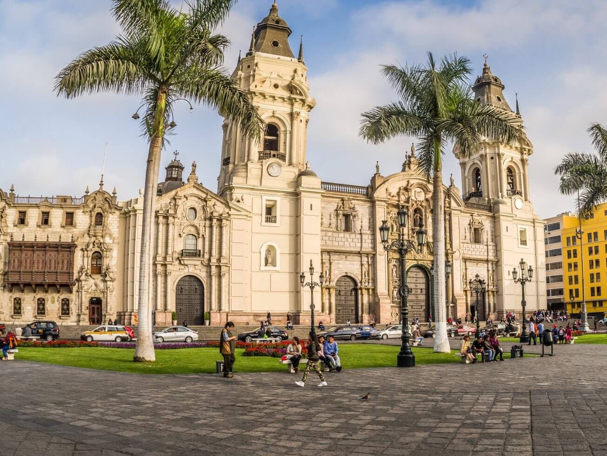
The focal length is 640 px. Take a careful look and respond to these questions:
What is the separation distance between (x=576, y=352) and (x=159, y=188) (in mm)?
40356

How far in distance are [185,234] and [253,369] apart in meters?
30.7

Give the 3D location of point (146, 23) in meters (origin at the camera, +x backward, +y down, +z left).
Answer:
(-21.79, -6.92, 5.33)

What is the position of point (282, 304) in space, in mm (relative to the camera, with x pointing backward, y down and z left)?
(-50757, 6039, 1642)

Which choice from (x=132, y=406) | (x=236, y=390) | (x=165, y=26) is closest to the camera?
(x=132, y=406)

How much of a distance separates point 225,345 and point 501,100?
180 feet

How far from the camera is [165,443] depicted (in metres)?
9.08

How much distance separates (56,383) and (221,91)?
458 inches

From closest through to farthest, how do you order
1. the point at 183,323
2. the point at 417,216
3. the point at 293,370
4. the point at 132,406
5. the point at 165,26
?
the point at 132,406 → the point at 293,370 → the point at 165,26 → the point at 183,323 → the point at 417,216

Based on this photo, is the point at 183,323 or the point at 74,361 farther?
the point at 183,323

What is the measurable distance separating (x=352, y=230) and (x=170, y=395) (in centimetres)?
4109

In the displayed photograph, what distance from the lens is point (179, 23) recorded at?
2239 centimetres

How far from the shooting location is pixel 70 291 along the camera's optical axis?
48.0 metres

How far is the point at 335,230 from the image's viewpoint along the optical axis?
2108 inches

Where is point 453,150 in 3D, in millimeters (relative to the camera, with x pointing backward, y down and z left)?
(-60954, -7496, -14457)

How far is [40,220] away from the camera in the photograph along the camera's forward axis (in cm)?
4868

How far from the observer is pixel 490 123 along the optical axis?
28.0m

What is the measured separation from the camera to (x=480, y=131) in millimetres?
28452

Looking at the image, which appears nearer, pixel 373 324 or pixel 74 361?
pixel 74 361

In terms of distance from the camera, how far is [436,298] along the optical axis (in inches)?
1030

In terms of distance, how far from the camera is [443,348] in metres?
26.8

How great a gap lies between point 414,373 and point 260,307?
1279 inches

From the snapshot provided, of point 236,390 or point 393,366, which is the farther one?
point 393,366
